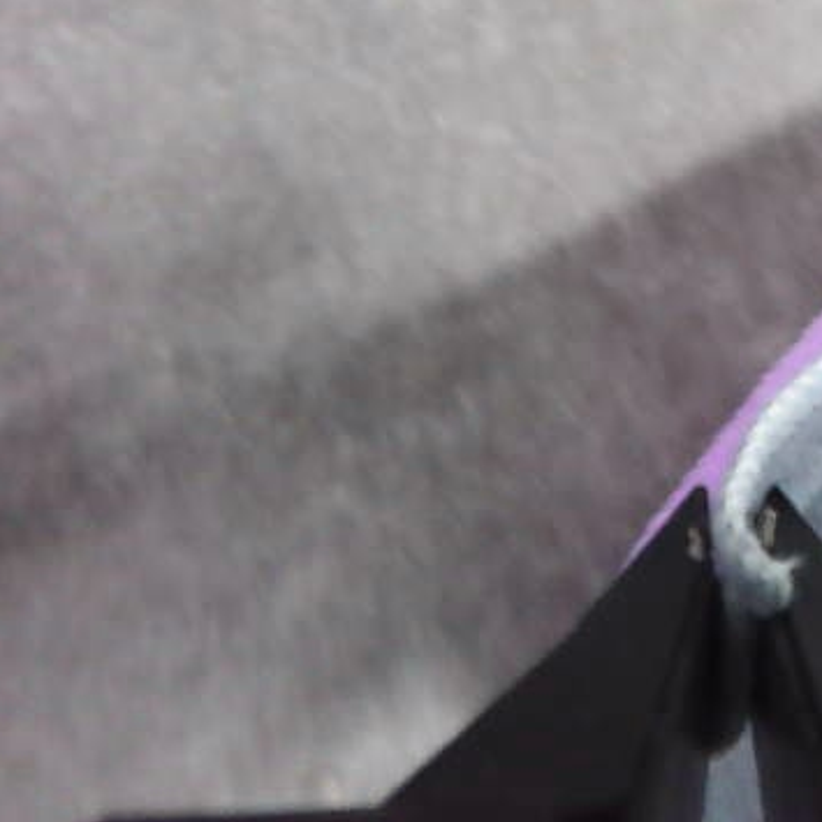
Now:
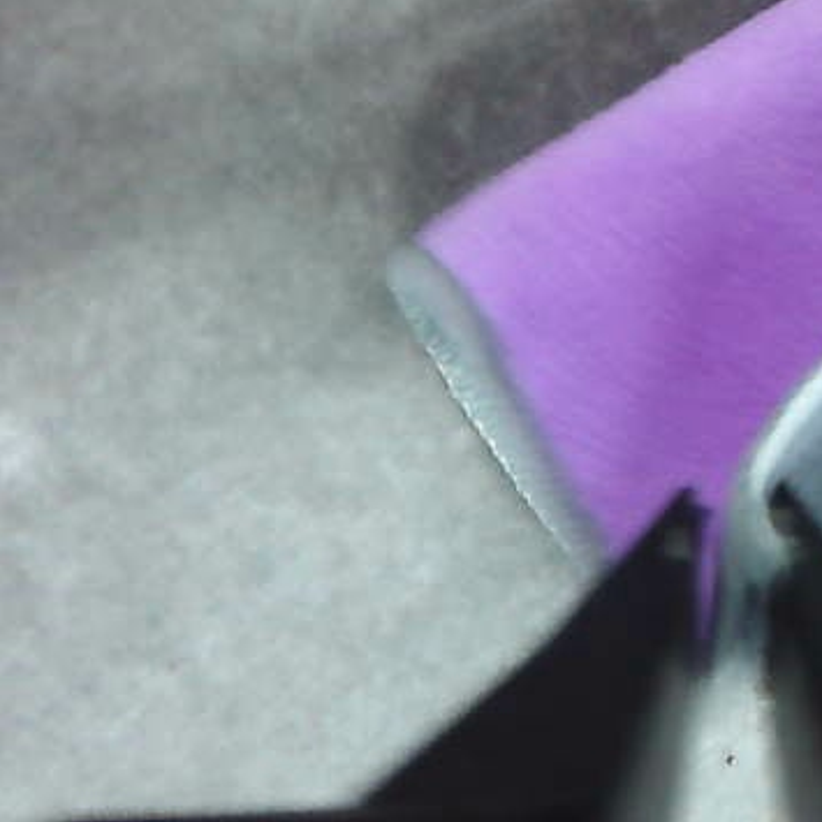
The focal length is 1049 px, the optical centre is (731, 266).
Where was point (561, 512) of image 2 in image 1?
out of view
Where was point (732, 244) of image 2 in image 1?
out of view
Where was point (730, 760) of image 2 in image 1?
out of view
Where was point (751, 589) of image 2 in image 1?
on the gripper
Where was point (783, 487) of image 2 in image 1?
on the gripper
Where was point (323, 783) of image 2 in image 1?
out of view
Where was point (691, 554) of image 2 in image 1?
on the gripper
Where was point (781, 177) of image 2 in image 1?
out of view
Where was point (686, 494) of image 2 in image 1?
on the gripper
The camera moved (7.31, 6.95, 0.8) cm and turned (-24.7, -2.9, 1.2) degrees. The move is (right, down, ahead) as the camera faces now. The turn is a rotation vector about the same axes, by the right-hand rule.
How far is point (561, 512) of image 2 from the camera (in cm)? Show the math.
Same point in image 1: out of view, so can't triangulate
Depth: about 16.2 cm
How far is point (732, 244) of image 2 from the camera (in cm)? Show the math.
Same point in image 1: out of view, so can't triangulate
Depth: about 16.7 cm
